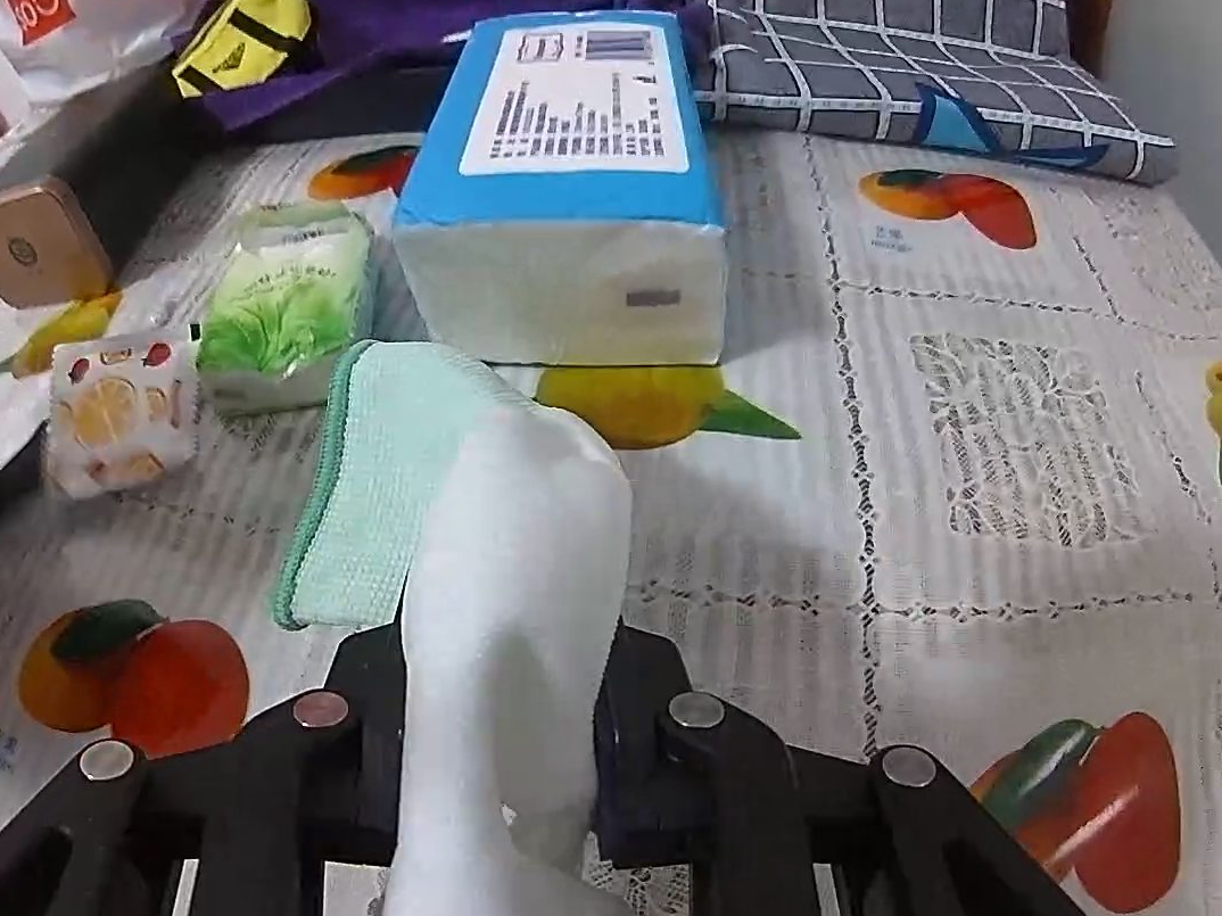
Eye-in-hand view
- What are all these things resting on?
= A white tablecloth with fruit pictures
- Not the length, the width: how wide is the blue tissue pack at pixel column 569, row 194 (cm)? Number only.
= 8.6
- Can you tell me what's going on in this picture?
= A black gripper holds a soft white item with a mint-green knitted end above a fruit-patterned cloth, with blue and green packs, a small fruit-print packet and folded fabric around it.
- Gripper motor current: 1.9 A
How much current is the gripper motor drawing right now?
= The gripper motor is drawing 1.9 A.
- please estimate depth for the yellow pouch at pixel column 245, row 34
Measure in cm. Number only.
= 37.1
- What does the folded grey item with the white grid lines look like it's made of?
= Fabric
